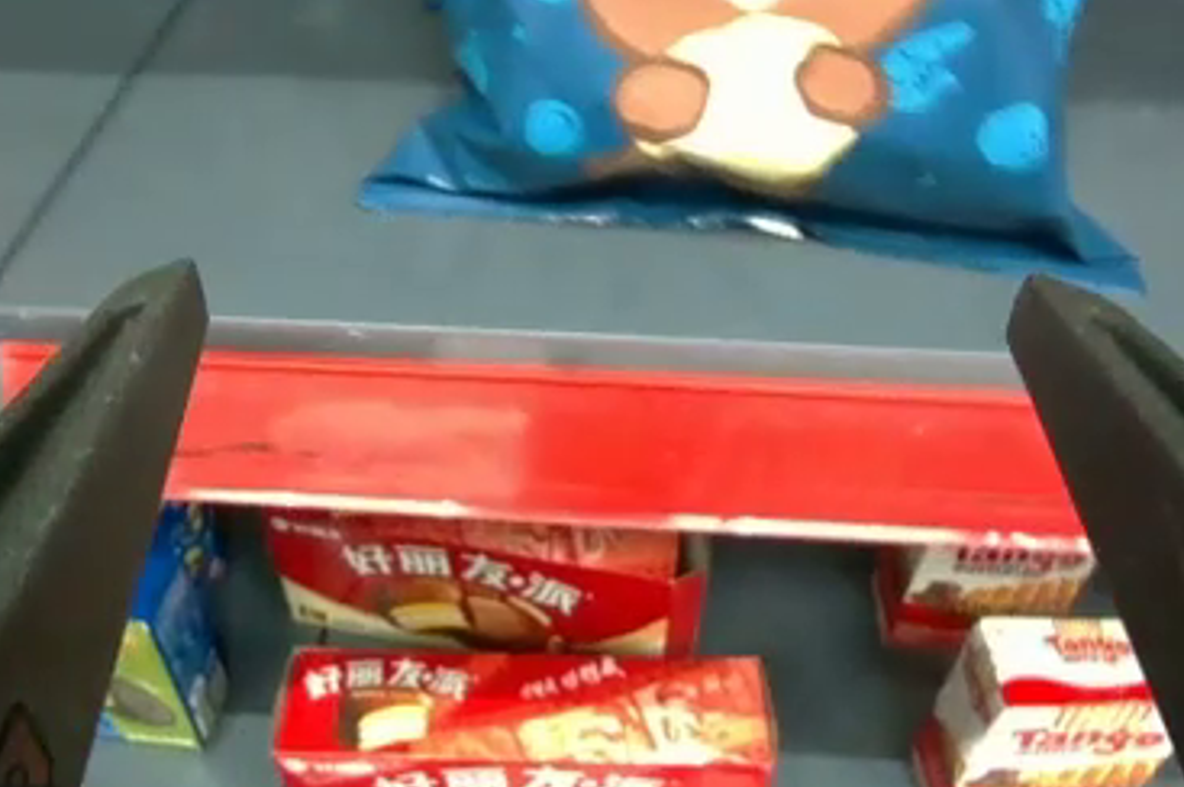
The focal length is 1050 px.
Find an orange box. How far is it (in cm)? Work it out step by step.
Position in the image: (450, 753)
Opposite edges: (275, 749), (772, 761)
Apparent size = √((772 - 275)² + (761 - 749)²) = 497 px
True size ≈ 23.9 cm
Distance = focal length × true size / apparent size = 1050 × 23.9 / 497 = 50.5 cm
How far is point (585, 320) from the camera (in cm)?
26.5
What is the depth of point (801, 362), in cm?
25.9
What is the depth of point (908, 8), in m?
0.277
